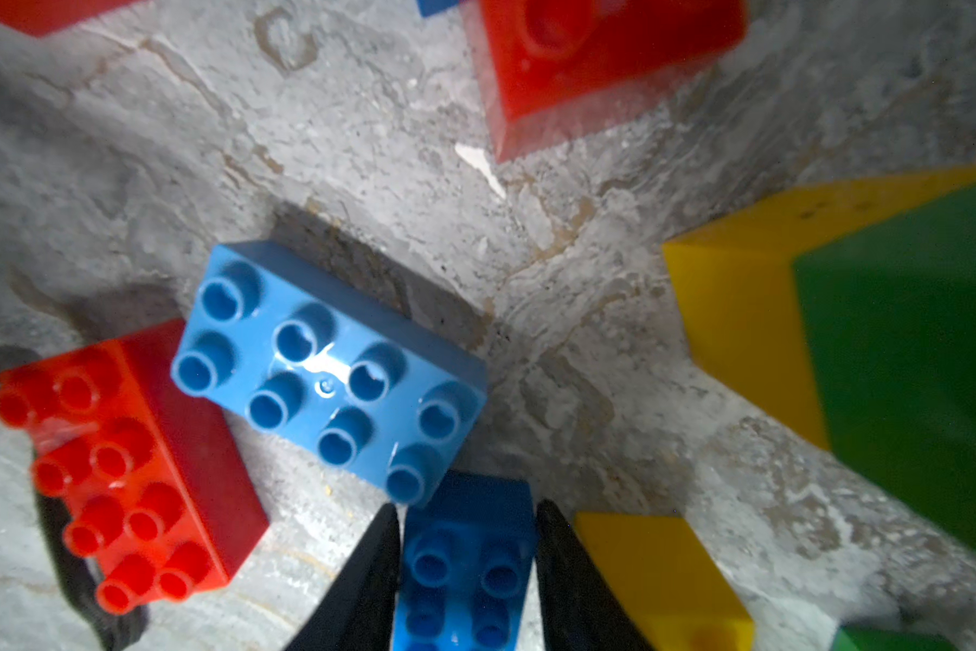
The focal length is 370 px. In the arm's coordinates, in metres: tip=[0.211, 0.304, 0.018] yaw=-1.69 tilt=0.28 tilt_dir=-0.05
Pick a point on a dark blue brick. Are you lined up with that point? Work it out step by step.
Dark blue brick: pixel (463, 575)
Where the gripper would land: (472, 526)
Error right in the image ≈ -0.002 m
Error up in the image ≈ -0.003 m
Image right, in the arm's axes = (cos(yaw), sin(yaw)) = (cos(-1.69), sin(-1.69)) = (-0.119, -0.993)
Image up, in the arm's axes = (-sin(yaw), cos(yaw)) = (0.993, -0.119)
Move = error right × image right + error up × image up = -0.002 × (-0.119, -0.993) + (-0.003) × (0.993, -0.119) = (-0.003, 0.002) m
New position = tip + move = (0.211, 0.304) + (-0.003, 0.002) = (0.208, 0.306) m
Distance to move = √((-0.003)² + 0.002²) = 0.004 m
Lined up (within 0.02 m)? 0.004 < 0.02, so yes
